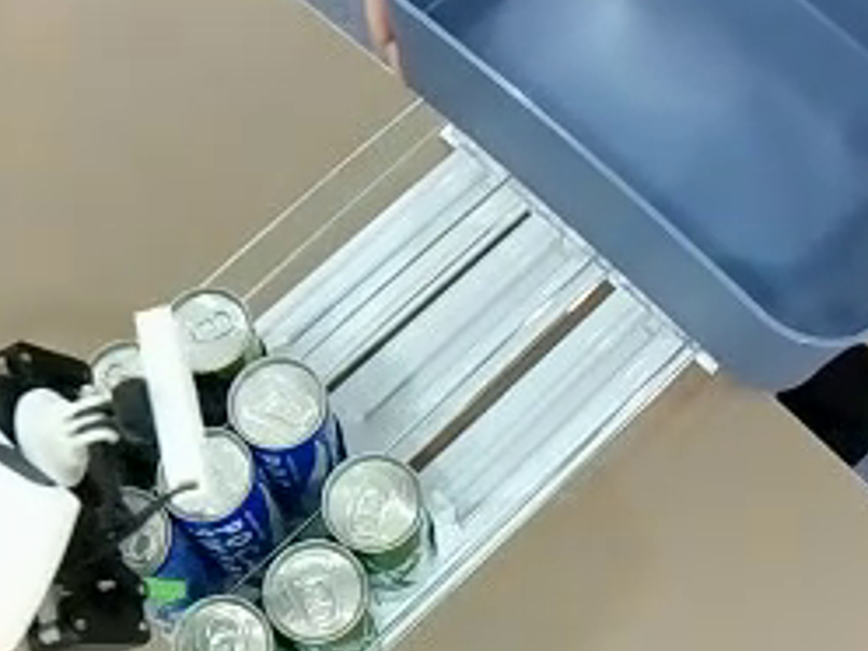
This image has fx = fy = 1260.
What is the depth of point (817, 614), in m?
0.711
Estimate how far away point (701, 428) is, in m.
0.757
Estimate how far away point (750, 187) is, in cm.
58.3
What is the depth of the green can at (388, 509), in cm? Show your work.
Actual size: about 4.7 cm
Edge pixels: (350, 548), (417, 481)
Size in the image = sqrt((417 - 350)^2 + (548 - 481)^2) = 95 px
Distance = focal length * actual size / size in the image = 1260 * 4.7 / 95 = 62.3 cm
